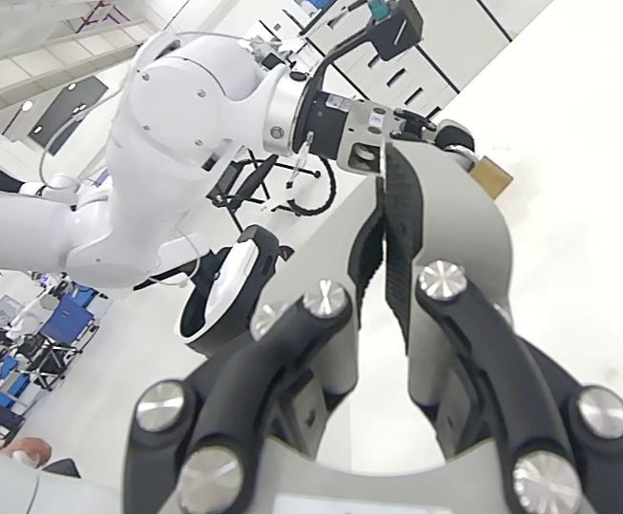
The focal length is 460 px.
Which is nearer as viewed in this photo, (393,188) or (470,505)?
(470,505)

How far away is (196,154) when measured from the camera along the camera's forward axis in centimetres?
38.9

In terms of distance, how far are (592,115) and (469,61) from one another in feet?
6.495

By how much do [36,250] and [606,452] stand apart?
0.598m

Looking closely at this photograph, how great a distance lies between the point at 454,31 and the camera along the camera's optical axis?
1.994 m

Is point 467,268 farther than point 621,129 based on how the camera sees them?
No

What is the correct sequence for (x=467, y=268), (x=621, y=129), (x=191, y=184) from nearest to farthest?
1. (x=467, y=268)
2. (x=621, y=129)
3. (x=191, y=184)

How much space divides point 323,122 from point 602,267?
0.229 metres

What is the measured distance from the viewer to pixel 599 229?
29.2cm

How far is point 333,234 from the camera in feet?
0.349

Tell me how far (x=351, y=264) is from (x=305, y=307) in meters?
0.018

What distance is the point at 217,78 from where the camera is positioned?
34.2 centimetres

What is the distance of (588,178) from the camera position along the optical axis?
12.78 inches

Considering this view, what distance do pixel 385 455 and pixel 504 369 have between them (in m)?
0.307

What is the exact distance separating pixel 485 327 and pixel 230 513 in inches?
1.85

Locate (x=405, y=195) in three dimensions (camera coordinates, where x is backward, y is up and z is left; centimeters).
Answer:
(-10.4, 1.5, -2.2)

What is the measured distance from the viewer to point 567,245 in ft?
1.016

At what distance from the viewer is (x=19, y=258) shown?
1.805 feet

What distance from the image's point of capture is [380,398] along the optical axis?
1.296ft

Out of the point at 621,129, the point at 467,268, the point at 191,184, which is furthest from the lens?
the point at 191,184

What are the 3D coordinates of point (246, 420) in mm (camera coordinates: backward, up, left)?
(-75, -24, 10)

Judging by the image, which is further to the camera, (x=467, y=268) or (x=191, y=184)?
(x=191, y=184)

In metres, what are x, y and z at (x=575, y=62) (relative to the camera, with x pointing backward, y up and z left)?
(-0.419, 0.201, -0.277)
